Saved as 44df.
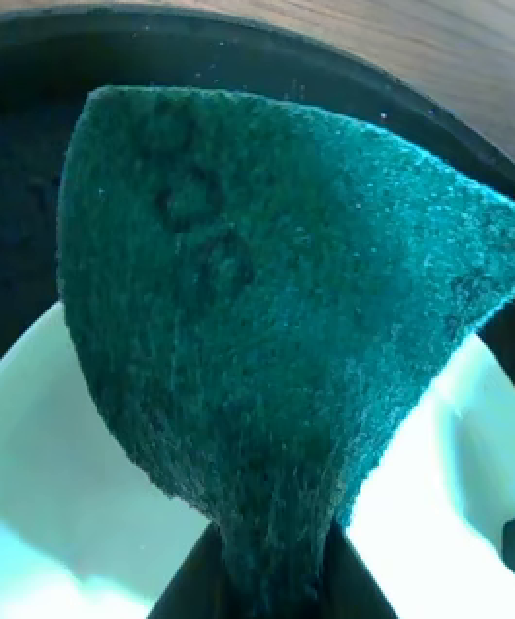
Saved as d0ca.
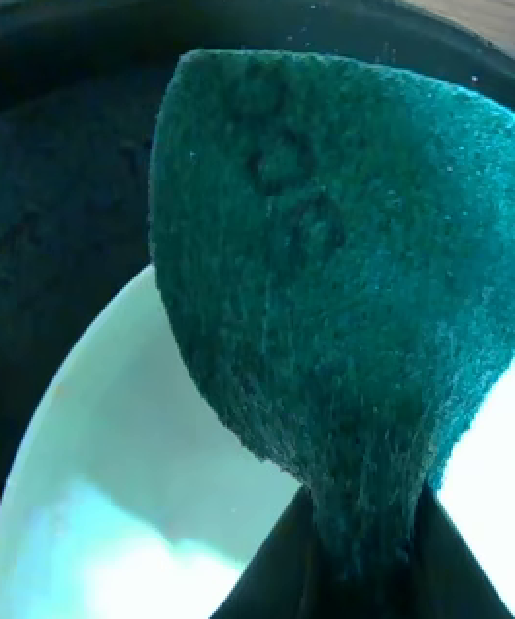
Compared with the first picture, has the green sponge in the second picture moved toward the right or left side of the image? Right.
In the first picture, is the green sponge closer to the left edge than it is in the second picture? Yes.
